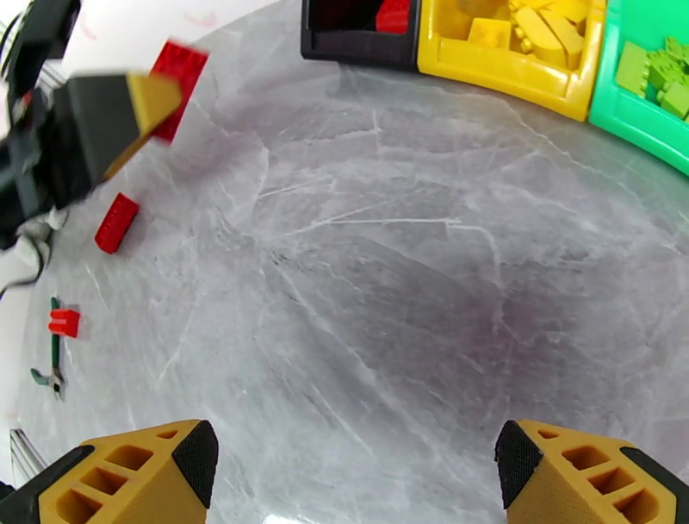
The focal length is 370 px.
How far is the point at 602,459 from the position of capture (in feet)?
0.20

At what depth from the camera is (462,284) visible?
19.2 centimetres

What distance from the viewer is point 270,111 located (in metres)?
0.31

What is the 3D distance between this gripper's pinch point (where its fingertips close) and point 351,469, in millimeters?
107

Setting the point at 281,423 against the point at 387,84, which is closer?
the point at 281,423

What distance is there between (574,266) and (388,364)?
116mm

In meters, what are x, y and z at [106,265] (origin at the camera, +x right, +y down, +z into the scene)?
(-0.282, 0.001, 0.340)

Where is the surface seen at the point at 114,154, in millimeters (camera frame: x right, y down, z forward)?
(-113, -52, 137)

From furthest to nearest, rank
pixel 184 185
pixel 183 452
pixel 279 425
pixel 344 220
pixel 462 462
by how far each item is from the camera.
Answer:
pixel 184 185 > pixel 344 220 > pixel 279 425 > pixel 462 462 > pixel 183 452

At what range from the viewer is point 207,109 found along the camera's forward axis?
36.3cm

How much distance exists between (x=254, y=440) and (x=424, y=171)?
7.96 inches

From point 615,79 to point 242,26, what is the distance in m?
0.50

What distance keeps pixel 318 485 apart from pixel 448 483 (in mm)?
74

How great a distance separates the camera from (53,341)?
33.8 centimetres

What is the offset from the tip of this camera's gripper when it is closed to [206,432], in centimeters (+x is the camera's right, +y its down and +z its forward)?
(-4.3, -0.3, -0.4)

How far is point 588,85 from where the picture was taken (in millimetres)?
152

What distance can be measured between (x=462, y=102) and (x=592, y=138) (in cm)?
9.7

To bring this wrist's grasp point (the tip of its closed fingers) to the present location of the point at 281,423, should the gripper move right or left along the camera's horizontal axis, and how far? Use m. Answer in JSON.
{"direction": "left", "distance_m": 0.046}

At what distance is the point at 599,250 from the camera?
0.17m

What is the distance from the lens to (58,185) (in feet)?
0.41

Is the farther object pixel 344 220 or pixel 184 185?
pixel 184 185

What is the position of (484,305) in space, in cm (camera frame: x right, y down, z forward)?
(6.9, 2.2, 18.3)

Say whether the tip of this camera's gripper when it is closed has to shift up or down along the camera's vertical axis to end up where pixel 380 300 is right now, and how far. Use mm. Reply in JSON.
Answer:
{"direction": "up", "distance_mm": 29}

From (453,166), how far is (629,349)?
0.15 m

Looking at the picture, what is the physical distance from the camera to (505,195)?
199 mm

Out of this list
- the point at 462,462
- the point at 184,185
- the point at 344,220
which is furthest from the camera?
the point at 184,185

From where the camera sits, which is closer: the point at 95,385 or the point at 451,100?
the point at 451,100
